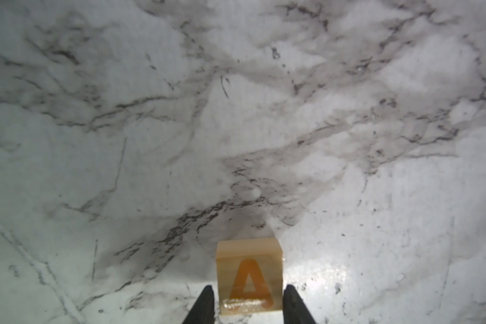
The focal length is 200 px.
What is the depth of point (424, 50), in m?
0.090
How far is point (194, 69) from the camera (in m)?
0.085
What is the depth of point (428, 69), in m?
0.091
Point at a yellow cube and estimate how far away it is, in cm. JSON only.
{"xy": [249, 260], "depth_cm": 8.9}
